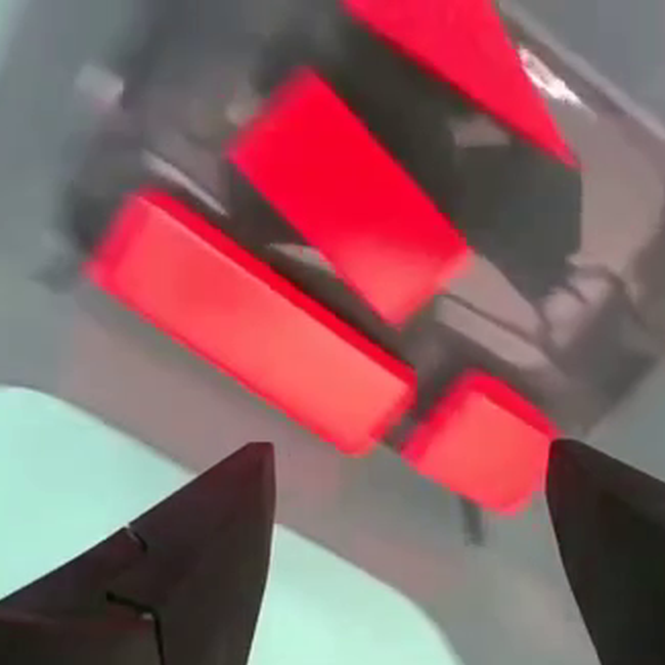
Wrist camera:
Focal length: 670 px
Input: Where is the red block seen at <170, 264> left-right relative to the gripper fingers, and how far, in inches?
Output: left 2.5 inches
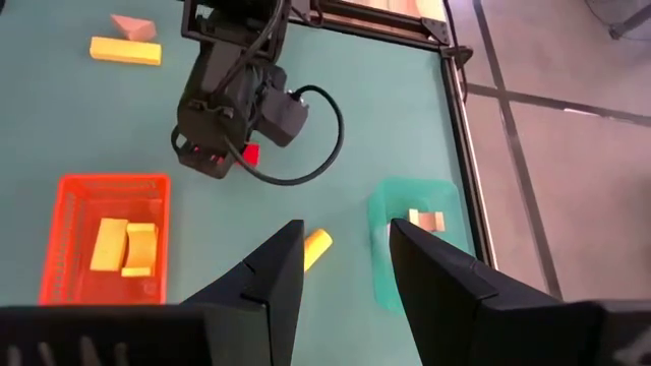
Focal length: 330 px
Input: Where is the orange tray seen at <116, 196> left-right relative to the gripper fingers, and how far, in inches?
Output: left 10.7 inches
